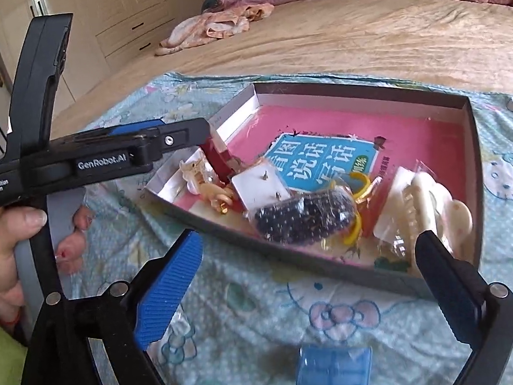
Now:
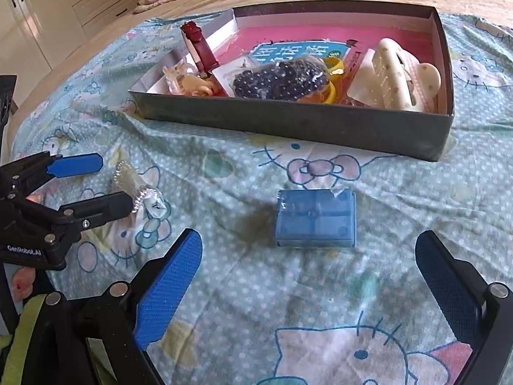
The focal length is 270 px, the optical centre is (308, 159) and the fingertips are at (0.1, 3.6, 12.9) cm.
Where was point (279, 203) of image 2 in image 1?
[301, 354]
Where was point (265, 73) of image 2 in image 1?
[288, 210]
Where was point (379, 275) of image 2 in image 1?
out of view
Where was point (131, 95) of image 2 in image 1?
[147, 188]
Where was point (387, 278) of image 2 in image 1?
out of view
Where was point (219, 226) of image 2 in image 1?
[242, 356]
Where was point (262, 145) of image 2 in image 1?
[285, 283]
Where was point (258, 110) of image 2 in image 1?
[282, 251]
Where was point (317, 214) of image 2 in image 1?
[335, 372]
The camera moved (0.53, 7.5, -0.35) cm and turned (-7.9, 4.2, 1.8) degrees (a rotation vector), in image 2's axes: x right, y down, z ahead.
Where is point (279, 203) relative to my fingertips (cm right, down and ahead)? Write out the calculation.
Same point in image 1: (301, 354)
Lens distortion: too large to triangulate
Depth ≈ 14.7 cm
Right of the camera = (x − centre x) × depth ÷ focal length = (279 − 308) × 14.7 ÷ 270 = -1.6 cm
Down from the camera = (y − centre y) × depth ÷ focal length = (203 − 159) × 14.7 ÷ 270 = 2.4 cm
Offset = (right, down, depth) − fingertips = (-1.6, 2.4, 14.7) − (0.1, 3.6, 12.9) = (-1.7, -1.2, 1.8) cm
Between the fingers? no
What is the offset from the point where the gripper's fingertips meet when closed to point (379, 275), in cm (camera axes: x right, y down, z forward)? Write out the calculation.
Same point in image 1: out of view, so can't triangulate
Depth ≈ 13.3 cm
Right of the camera ≈ 3.9 cm
Down from the camera ≈ 6.3 cm
Offset = (right, down, depth) − fingertips = (3.9, 6.3, 13.3) − (0.1, 3.6, 12.9) = (3.8, 2.7, 0.4) cm
Between the fingers? no
